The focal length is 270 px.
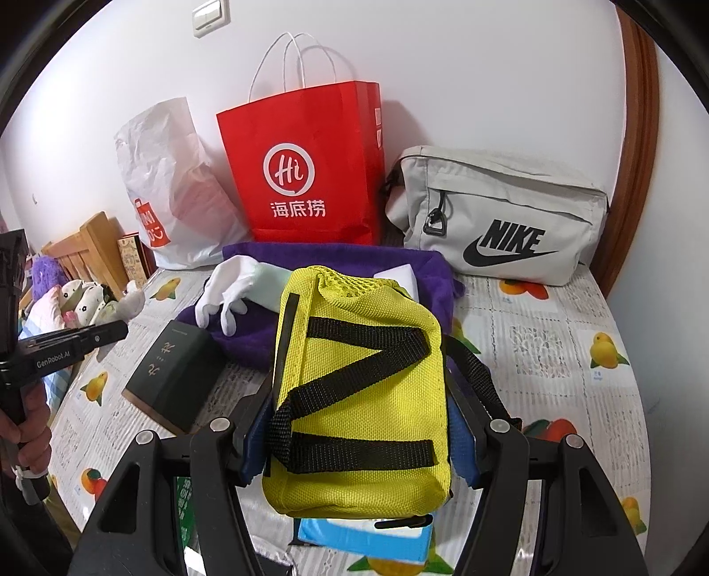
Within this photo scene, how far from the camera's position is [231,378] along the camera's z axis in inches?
11.49

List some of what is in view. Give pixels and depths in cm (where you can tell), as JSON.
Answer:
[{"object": "gloves", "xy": [230, 288], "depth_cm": 32.7}, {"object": "yellow mesh pouch", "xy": [359, 412]}, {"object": "towel", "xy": [336, 262], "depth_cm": 41.7}]

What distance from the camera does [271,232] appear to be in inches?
17.61

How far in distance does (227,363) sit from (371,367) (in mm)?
272

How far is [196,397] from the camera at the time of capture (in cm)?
25.3

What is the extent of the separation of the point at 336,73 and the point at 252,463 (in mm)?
506

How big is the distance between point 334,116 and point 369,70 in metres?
0.151

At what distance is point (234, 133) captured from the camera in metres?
0.327

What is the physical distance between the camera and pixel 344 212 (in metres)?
0.385

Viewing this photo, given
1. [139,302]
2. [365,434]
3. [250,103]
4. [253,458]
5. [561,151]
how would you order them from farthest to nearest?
[561,151] > [250,103] > [139,302] > [365,434] > [253,458]

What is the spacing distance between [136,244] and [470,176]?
3.094 ft

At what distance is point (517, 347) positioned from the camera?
289 millimetres

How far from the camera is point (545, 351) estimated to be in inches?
10.91

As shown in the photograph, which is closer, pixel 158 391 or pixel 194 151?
pixel 158 391

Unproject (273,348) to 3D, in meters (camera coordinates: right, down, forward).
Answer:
(-0.105, 0.057, 0.313)

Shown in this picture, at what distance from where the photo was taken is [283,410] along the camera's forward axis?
0.276 feet

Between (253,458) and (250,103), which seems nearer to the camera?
(253,458)

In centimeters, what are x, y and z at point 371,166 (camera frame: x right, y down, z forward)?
(1.5, -19.3, 35.7)
